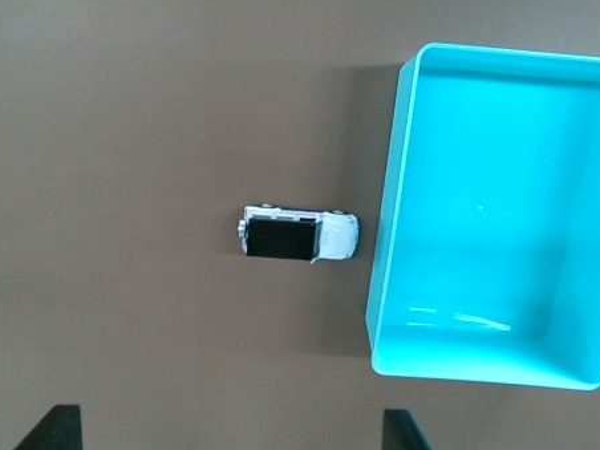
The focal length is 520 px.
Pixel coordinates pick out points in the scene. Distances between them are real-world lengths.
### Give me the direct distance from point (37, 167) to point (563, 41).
579 mm.

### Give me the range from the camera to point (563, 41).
550 mm.

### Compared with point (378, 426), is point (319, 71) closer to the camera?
Yes.

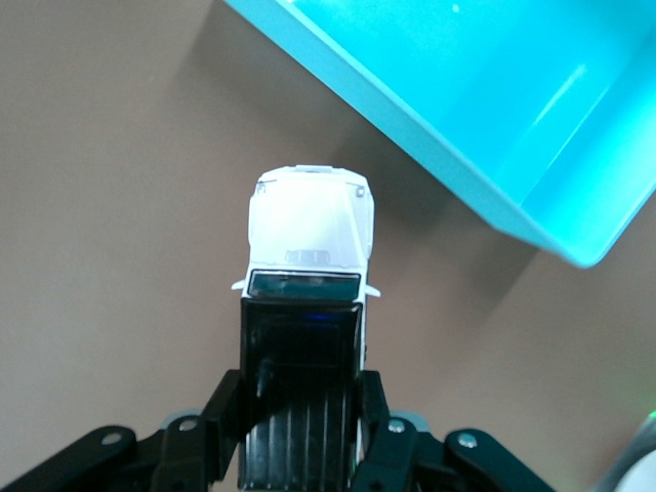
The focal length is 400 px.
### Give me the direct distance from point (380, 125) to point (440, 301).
163 mm.

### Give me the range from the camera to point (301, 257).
143 mm.

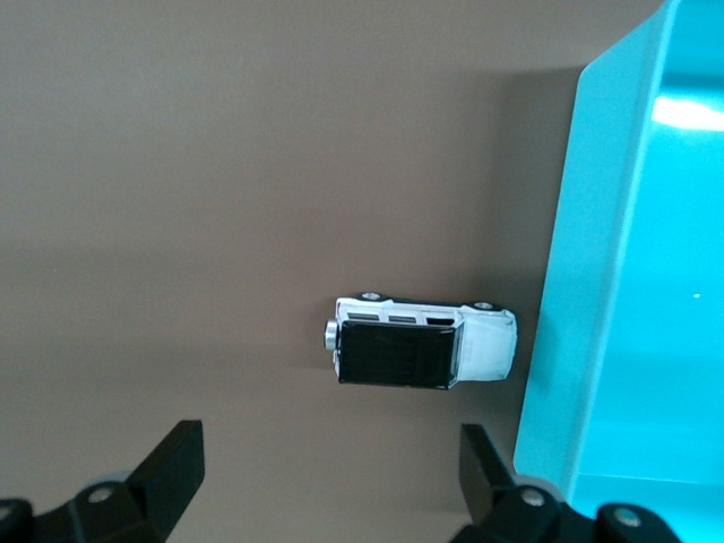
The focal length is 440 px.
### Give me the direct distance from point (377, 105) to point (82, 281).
242 mm.

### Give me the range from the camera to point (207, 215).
302 mm.

